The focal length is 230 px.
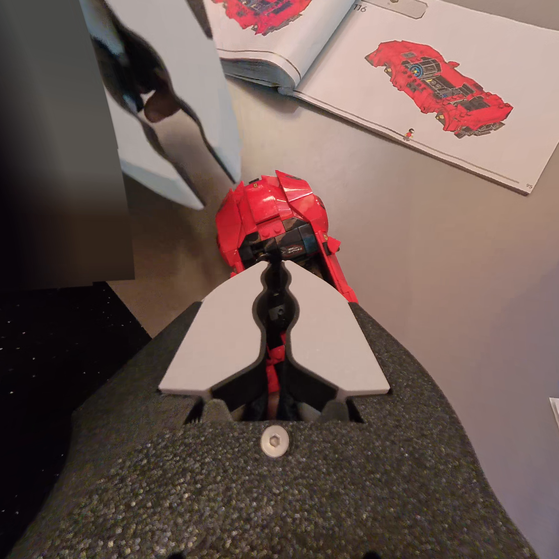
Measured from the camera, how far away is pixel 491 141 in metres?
0.163

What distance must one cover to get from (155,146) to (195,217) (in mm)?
77

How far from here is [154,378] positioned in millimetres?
66

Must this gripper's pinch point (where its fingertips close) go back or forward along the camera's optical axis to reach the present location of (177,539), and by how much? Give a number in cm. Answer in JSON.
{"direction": "back", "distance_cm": 10.6}

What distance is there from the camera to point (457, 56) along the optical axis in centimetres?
17.8

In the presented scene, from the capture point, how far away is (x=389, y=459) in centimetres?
4.7

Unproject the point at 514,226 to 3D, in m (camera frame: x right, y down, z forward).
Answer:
(0.151, -0.034, 0.151)

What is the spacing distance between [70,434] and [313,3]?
0.353 meters

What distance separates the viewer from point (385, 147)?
0.571 feet

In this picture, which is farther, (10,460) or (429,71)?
(429,71)

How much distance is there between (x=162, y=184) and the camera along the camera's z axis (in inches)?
4.52

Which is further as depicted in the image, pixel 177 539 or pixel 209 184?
pixel 209 184

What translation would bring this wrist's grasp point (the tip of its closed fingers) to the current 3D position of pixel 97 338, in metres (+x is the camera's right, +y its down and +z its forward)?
(-0.133, 0.052, 0.029)

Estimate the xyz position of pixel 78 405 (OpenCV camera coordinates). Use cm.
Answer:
(-13.5, 8.5, 15.8)

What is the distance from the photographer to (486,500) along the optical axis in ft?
0.149

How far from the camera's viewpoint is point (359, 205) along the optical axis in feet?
0.552

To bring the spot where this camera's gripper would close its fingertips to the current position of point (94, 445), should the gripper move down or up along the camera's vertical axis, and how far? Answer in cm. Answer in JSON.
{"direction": "down", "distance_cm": 4.6}

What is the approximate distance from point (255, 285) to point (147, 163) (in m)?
0.075

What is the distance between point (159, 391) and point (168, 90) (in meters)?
0.166

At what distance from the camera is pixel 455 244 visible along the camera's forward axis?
0.507 feet

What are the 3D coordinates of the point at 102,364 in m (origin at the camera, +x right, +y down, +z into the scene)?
(-0.128, 0.061, 0.169)

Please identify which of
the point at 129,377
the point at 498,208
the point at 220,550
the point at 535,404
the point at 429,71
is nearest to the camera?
the point at 220,550

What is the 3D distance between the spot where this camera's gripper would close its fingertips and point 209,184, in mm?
98

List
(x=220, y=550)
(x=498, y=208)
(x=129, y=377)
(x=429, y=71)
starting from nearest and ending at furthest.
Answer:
(x=220, y=550) < (x=129, y=377) < (x=498, y=208) < (x=429, y=71)

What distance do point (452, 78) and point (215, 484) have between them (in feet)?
0.888

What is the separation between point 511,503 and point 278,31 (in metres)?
0.340

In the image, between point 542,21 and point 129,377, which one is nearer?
point 129,377
